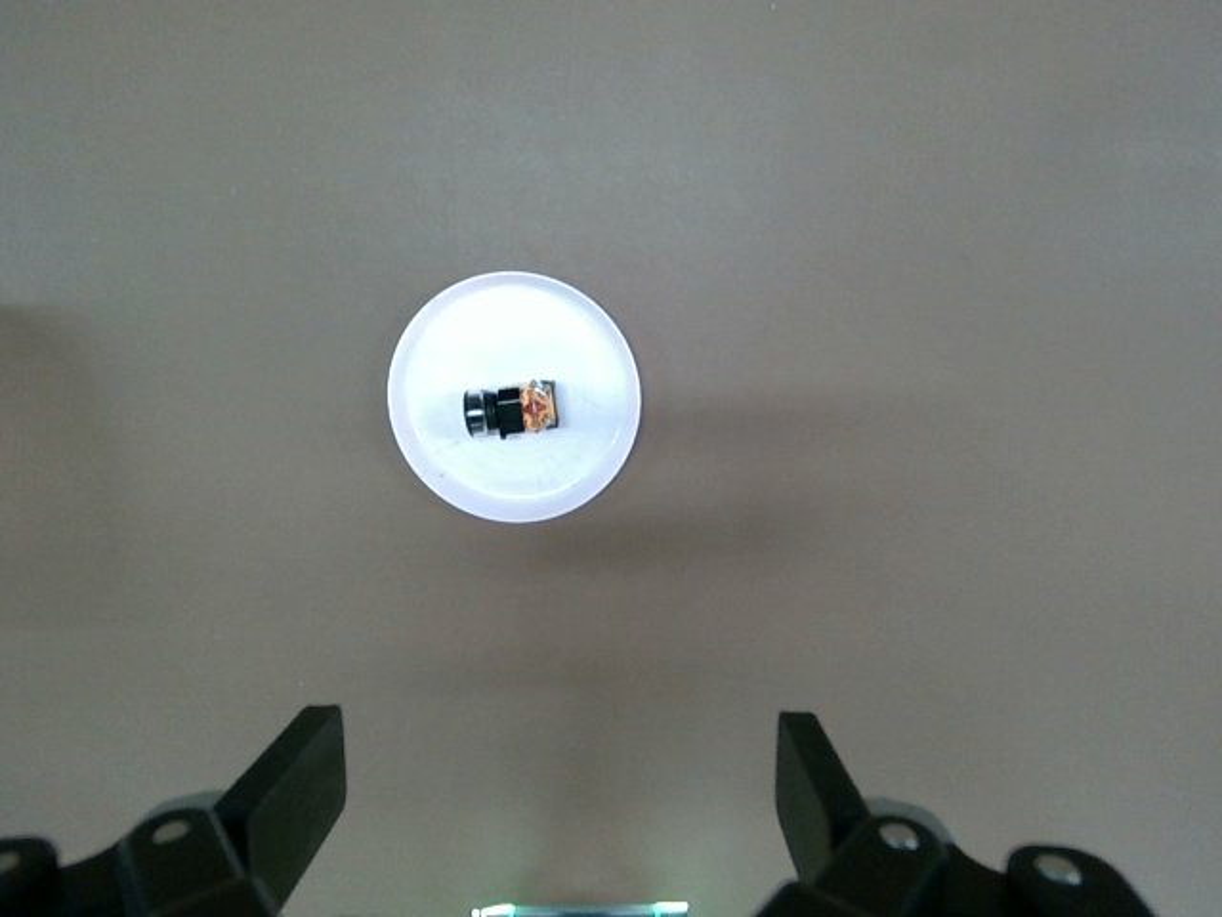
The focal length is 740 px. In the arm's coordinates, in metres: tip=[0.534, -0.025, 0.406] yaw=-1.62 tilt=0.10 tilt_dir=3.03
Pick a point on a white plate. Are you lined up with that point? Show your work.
White plate: at (503, 329)
Spot straight below the gripper: (598, 429)
Error right in the picture ≈ -0.068 m
Error up in the picture ≈ 0.075 m
Picture right, in the arm's axes = (cos(yaw), sin(yaw)) = (cos(-1.62), sin(-1.62)) = (-0.049, -0.999)
Picture up, in the arm's axes = (-sin(yaw), cos(yaw)) = (0.999, -0.049)
Move = error right × picture right + error up × picture up = -0.068 × (-0.049, -0.999) + 0.075 × (0.999, -0.049) = (0.078, 0.064) m
New position = tip + move = (0.534, -0.025) + (0.078, 0.064) = (0.612, 0.039) m
Distance to move = √(0.078² + 0.064²) = 0.101 m
Lined up (within 0.02 m)? 0.101 ≥ 0.02, so no
